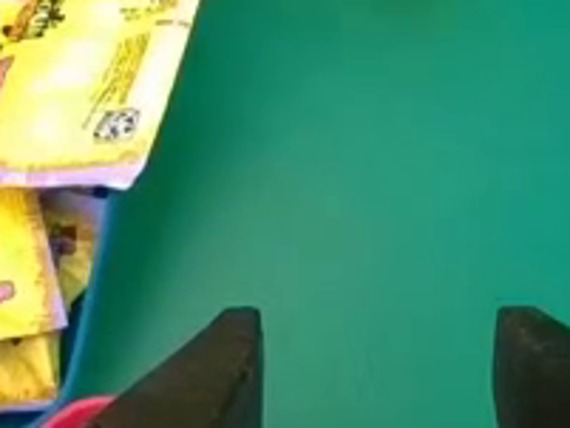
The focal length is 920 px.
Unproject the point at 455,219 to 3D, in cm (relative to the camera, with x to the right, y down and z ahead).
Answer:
(5.9, 0.2, 32.2)

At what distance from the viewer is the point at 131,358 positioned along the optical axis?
0.289 m

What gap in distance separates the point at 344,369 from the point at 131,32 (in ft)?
0.412

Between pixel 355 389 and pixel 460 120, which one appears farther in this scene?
pixel 460 120

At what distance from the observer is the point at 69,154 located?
0.242 meters

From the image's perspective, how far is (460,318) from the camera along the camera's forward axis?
0.309 meters

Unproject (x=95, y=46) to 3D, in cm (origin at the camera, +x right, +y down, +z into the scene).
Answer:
(-5.4, -4.8, 25.9)

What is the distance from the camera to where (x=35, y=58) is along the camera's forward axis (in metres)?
0.268

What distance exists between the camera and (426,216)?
12.66 inches

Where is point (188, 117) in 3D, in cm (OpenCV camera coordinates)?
(-3.4, -3.4, 32.3)

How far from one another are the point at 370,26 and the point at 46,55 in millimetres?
133

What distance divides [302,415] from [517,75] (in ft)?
0.506

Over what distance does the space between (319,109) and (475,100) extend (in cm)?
5.9

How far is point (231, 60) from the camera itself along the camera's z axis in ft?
1.096

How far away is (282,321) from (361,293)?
2.9 centimetres

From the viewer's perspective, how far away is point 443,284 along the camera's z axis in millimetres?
313

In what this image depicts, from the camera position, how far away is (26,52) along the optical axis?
0.270m

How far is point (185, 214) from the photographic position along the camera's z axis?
31.0cm

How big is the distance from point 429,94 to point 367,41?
0.031 metres
